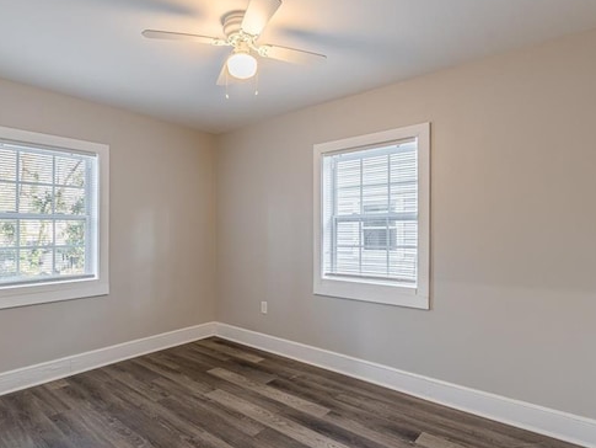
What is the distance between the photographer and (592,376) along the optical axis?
8.50ft

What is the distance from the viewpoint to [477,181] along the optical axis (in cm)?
304

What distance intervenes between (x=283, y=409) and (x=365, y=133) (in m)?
2.28

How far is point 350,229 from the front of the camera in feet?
12.4

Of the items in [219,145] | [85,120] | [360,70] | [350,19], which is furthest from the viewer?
[219,145]

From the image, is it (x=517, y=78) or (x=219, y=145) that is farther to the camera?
(x=219, y=145)

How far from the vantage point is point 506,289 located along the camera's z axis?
290 cm

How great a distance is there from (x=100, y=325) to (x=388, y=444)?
9.02 feet

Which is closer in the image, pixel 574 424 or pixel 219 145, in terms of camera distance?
pixel 574 424

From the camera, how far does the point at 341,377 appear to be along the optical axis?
359 centimetres

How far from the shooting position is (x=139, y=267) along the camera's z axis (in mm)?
4178

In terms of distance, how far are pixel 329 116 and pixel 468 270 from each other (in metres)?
1.79

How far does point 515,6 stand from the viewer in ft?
7.96

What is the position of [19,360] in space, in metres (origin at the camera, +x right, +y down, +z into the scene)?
(-2.25, 1.09, 3.30)

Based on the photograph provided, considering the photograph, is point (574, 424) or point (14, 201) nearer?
point (574, 424)

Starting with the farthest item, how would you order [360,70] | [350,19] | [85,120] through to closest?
[85,120] > [360,70] > [350,19]

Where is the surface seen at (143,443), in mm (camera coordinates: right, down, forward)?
(-959, 1358, 2535)

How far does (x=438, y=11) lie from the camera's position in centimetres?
247

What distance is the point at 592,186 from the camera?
261 cm

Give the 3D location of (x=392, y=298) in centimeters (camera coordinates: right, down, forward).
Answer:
(76, 60, 341)

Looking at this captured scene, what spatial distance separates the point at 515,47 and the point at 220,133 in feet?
10.1

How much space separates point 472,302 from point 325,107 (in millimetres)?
2086

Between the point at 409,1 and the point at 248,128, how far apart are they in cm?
248
